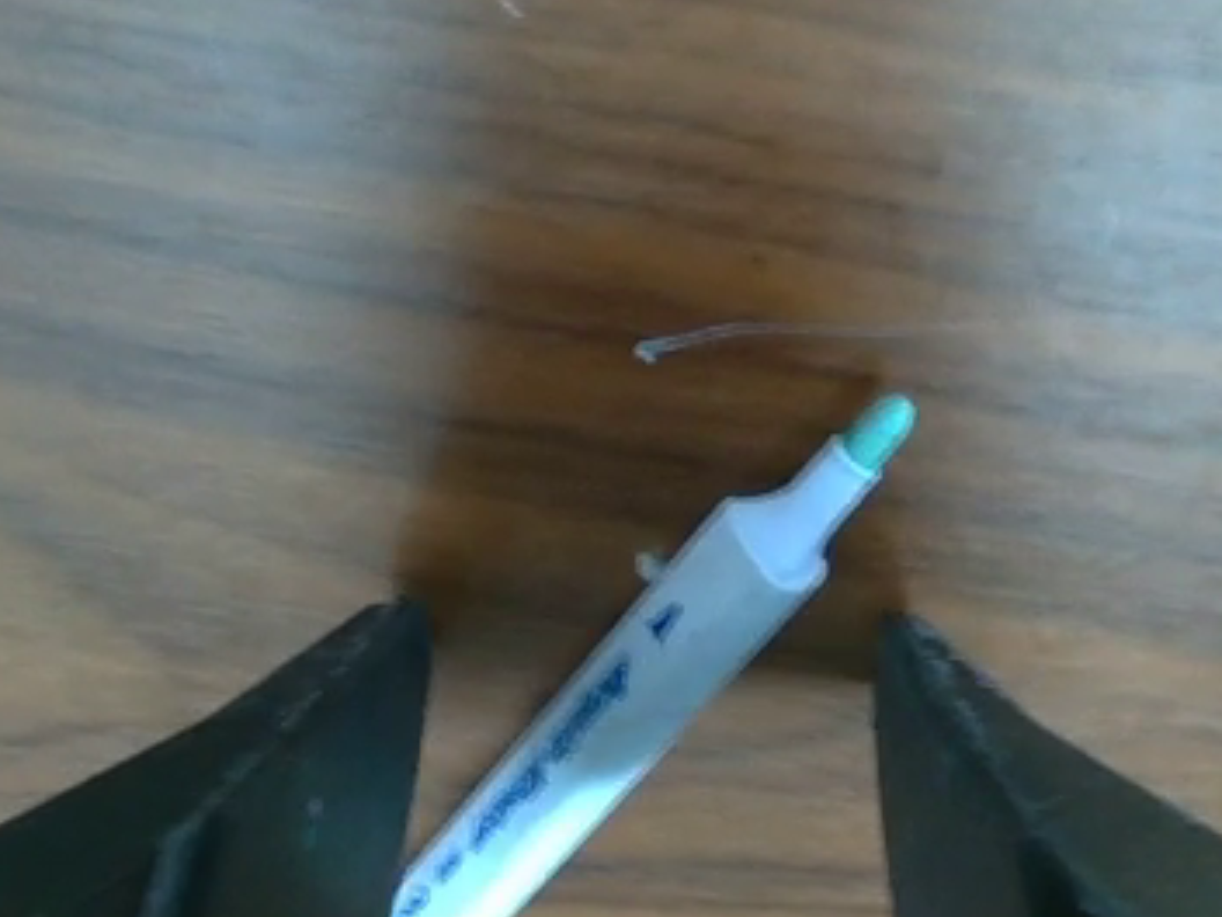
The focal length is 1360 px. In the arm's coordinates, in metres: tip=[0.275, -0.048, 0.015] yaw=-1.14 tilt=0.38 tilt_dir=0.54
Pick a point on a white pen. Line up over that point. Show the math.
White pen: pixel (748, 571)
Spot straight below the gripper: (645, 640)
Gap right in the picture ≈ 0.011 m
Gap up in the picture ≈ 0.012 m
Picture right, in the arm's axes = (cos(yaw), sin(yaw)) = (cos(-1.14), sin(-1.14)) = (0.418, -0.909)
Picture up, in the arm's axes = (-sin(yaw), cos(yaw)) = (0.909, 0.418)
Move = gap right × picture right + gap up × picture up = 0.011 × (0.418, -0.909) + 0.012 × (0.909, 0.418) = (0.016, -0.005) m
Target = tip + move = (0.275, -0.048) + (0.016, -0.005) = (0.291, -0.053) m
Length of the move = √(0.016² + (-0.005)²) = 0.017 m
Lined up before moving (within 0.02 m)? 0.017 < 0.02, so yes
